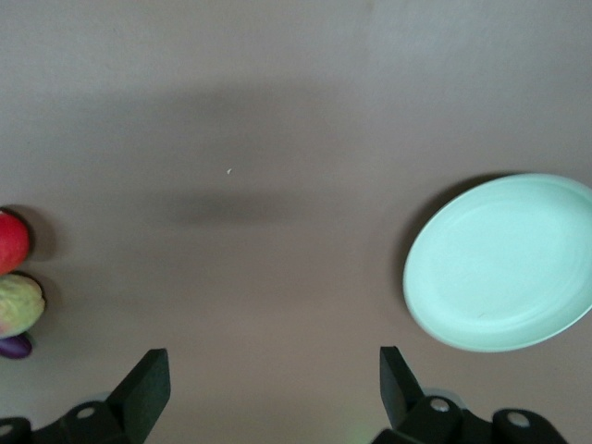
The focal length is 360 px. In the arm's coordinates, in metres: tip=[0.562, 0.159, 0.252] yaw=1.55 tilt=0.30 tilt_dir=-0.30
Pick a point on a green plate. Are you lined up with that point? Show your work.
Green plate: pixel (498, 272)
Where the gripper would land: (305, 187)
Error right in the picture ≈ 0.228 m
Error up in the picture ≈ -0.099 m
Picture right, in the arm's axes = (cos(yaw), sin(yaw)) = (cos(1.55), sin(1.55)) = (0.021, 1.000)
Picture up, in the arm's axes = (-sin(yaw), cos(yaw)) = (-1.000, 0.021)
Move = error right · picture right + error up · picture up = 0.228 · (0.021, 1.000) + (-0.099) · (-1.000, 0.021) = (0.104, 0.226) m
New position = tip + move = (0.562, 0.159) + (0.104, 0.226) = (0.666, 0.385) m
Length of the move = √(0.104² + 0.226²) = 0.249 m
Lined up (within 0.02 m)? 0.249 ≥ 0.02, so no
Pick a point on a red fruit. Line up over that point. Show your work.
Red fruit: pixel (13, 230)
Where the gripper would land: (305, 187)
Error right in the picture ≈ -0.337 m
Error up in the picture ≈ -0.048 m
Picture right, in the arm's axes = (cos(yaw), sin(yaw)) = (cos(1.55), sin(1.55)) = (0.021, 1.000)
Picture up, in the arm's axes = (-sin(yaw), cos(yaw)) = (-1.000, 0.021)
Move = error right · picture right + error up · picture up = -0.337 · (0.021, 1.000) + (-0.048) · (-1.000, 0.021) = (0.041, -0.338) m
New position = tip + move = (0.562, 0.159) + (0.041, -0.338) = (0.603, -0.179) m
Length of the move = √(0.041² + (-0.338)²) = 0.340 m
Lined up already (within 0.02 m)? 0.340 ≥ 0.02, so no
